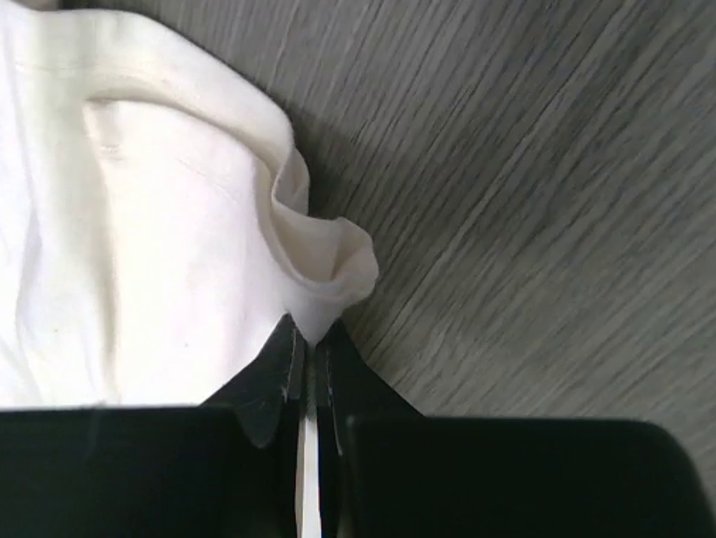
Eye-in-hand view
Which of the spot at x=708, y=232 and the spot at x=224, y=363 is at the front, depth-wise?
The spot at x=708, y=232.
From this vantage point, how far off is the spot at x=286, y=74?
15.6 centimetres.
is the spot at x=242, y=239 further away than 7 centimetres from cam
Yes.
